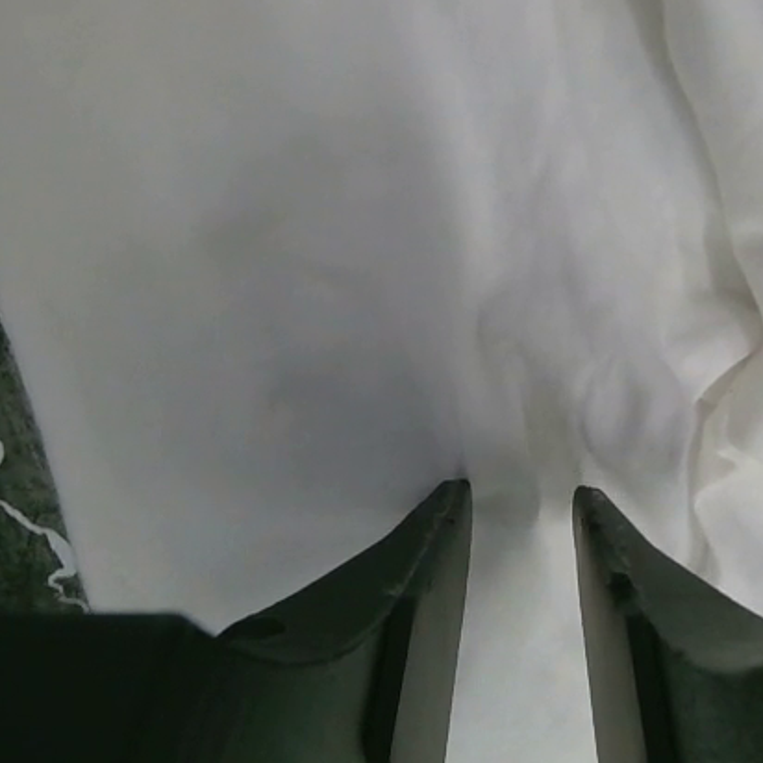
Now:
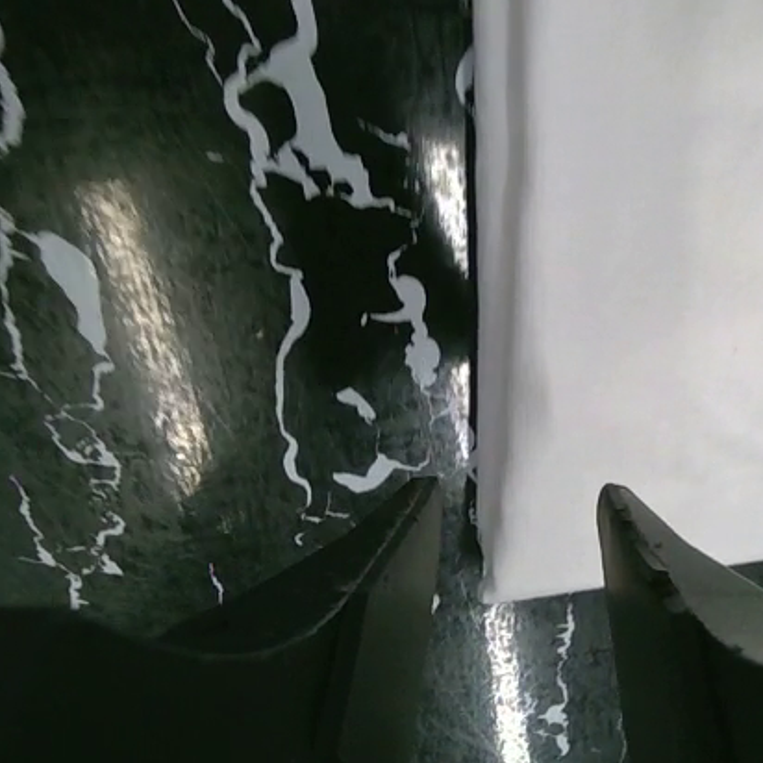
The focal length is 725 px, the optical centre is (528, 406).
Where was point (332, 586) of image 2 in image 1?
on the gripper
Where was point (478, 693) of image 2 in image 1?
out of view
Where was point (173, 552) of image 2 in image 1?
out of view
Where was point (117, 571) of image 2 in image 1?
out of view
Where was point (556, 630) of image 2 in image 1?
out of view
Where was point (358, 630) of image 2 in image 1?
on the gripper
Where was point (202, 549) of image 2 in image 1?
out of view
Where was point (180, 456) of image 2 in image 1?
out of view
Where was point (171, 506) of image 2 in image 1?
out of view
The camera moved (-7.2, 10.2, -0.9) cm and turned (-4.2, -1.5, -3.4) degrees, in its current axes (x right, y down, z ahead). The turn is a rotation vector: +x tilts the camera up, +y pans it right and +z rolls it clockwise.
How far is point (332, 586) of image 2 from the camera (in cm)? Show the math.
In image 1: it moves with the camera, so can't triangulate
Estimated depth ≈ 8.8 cm
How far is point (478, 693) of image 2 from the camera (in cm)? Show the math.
In image 1: out of view, so can't triangulate
Estimated depth ≈ 23.1 cm
